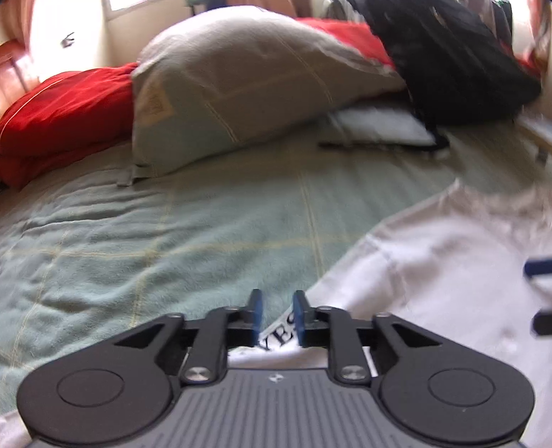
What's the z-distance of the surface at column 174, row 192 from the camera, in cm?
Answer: around 31.1 centimetres
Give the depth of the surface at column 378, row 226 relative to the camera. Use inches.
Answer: around 9.0 inches
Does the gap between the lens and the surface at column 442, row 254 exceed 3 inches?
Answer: yes
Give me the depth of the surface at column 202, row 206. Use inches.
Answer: around 11.2 inches
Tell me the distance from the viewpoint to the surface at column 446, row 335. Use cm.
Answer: around 14.7 centimetres
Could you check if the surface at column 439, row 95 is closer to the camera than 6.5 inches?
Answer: no
